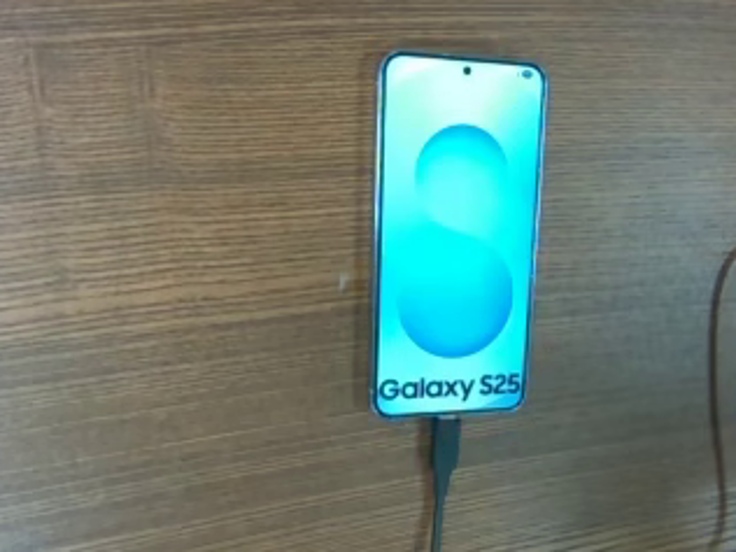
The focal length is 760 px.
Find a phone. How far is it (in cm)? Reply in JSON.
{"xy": [460, 143], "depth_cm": 30.1}
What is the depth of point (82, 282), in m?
0.276
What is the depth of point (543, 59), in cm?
31.4
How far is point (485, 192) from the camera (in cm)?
30.8
